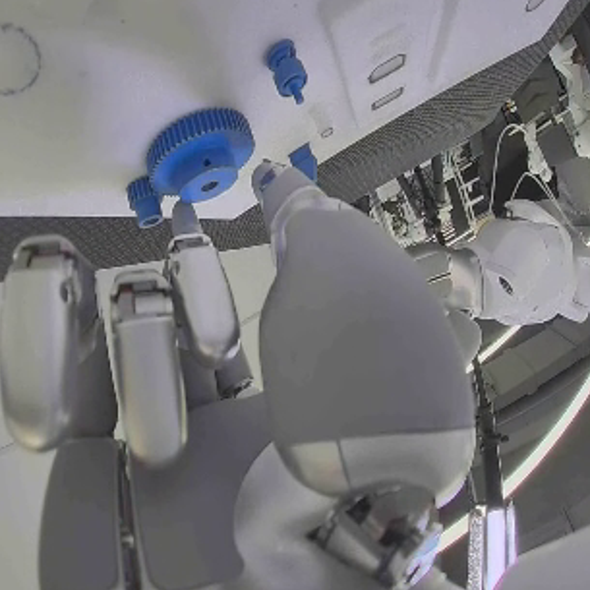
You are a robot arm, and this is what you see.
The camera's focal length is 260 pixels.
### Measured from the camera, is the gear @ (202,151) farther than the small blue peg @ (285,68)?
yes

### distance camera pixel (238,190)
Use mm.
223 millimetres

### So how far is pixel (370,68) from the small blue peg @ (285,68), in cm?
5.8 centimetres

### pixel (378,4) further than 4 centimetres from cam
yes

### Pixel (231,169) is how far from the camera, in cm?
12.8 centimetres

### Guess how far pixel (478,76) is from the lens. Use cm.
19.7 centimetres

